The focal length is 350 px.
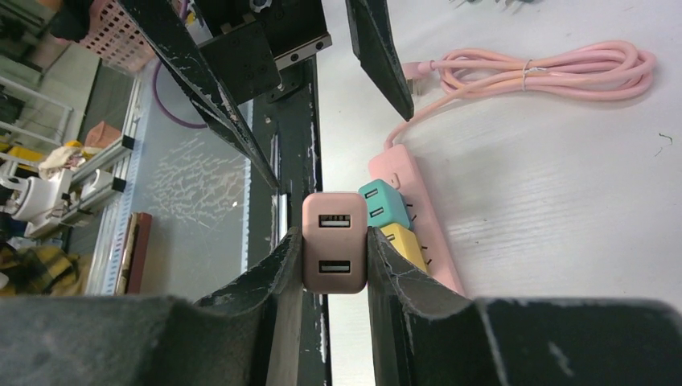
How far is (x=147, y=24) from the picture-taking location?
0.164 metres

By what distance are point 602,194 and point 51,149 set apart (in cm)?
522.6

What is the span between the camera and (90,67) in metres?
4.478

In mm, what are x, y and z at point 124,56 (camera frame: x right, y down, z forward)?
(-536, -343, 860)

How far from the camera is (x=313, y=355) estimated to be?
35.6cm

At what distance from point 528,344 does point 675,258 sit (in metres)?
0.284

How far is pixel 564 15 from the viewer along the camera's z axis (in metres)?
0.318

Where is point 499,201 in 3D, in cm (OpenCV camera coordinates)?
(14.0, 0.6, 30.1)

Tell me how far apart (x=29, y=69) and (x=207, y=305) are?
6.080 meters

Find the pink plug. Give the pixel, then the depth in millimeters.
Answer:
[335,241], 136 millimeters

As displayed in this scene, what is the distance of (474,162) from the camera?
32.5 cm

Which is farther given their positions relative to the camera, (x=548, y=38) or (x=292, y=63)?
(x=548, y=38)

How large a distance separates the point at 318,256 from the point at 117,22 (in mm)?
905

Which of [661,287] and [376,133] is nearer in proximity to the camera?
[661,287]

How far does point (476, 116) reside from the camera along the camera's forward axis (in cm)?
33.8

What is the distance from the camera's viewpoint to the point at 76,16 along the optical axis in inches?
28.62

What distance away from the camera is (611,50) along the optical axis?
27.8cm

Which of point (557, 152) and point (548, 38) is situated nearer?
point (557, 152)
